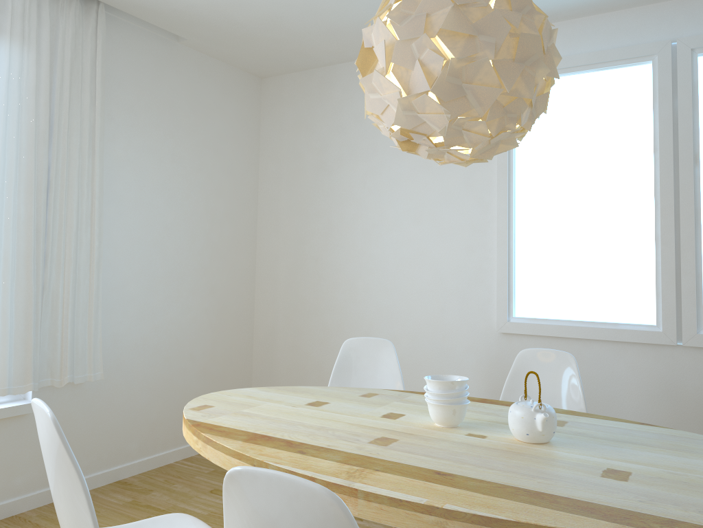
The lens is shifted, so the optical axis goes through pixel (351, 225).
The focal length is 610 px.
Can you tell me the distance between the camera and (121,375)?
3.56 m

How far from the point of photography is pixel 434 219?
385 cm

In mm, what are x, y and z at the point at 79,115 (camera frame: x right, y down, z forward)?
(-1472, -594, 3294)

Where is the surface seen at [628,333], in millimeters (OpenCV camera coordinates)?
(1446, 560, 3172)

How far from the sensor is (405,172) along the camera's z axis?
3985 millimetres

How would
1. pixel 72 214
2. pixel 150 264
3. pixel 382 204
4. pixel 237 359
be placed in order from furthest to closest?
pixel 237 359 > pixel 382 204 > pixel 150 264 > pixel 72 214

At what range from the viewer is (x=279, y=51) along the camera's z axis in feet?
13.5

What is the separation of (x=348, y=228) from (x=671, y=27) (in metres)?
2.24

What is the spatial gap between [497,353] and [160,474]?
2.13 metres

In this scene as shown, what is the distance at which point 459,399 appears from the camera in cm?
200

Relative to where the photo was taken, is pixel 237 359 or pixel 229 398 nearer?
pixel 229 398

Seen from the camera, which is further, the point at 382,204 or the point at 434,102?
the point at 382,204

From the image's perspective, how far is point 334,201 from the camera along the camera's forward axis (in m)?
4.26

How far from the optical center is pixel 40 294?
3.03 m

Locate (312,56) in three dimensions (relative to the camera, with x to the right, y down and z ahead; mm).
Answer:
(-267, -1164, 4177)

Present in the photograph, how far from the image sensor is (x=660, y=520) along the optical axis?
1287 millimetres

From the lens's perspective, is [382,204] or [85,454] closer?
[85,454]

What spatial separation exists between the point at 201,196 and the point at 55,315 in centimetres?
130

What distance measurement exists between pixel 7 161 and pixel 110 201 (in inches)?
26.0

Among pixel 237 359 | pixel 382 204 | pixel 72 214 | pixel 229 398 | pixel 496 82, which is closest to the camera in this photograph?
pixel 496 82

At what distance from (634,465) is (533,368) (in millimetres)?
1137

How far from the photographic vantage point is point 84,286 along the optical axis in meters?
3.29

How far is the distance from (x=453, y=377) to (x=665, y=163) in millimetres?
1831
